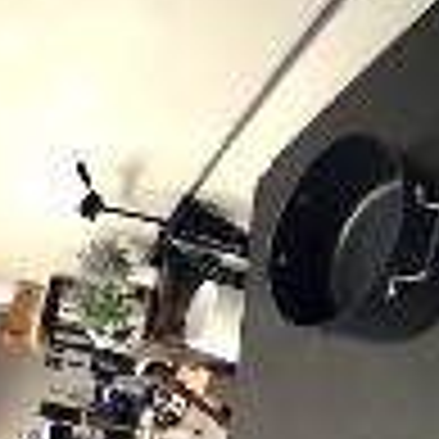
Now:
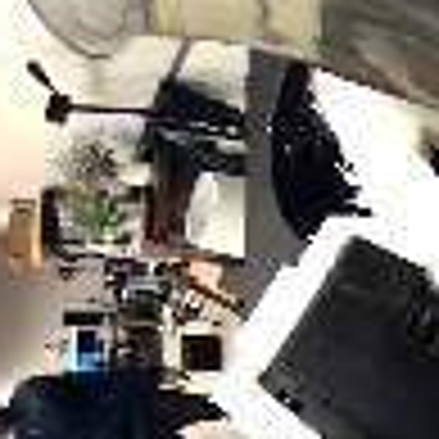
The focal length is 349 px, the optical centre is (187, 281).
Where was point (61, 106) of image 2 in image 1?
[93, 204]
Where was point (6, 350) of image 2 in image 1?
out of view
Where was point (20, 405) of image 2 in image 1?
out of view
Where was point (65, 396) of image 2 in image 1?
out of view
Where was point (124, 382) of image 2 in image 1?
out of view
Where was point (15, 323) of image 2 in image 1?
out of view
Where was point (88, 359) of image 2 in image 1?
out of view
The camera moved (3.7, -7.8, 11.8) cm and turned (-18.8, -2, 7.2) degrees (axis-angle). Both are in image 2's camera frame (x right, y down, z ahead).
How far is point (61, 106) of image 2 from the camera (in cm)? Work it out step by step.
In image 1: (93, 204)
Lens distortion: too large to triangulate
Depth by eye ≈ 96.1 cm
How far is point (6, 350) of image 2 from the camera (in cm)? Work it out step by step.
In image 1: out of view, so can't triangulate
Depth by eye ≈ 562.9 cm
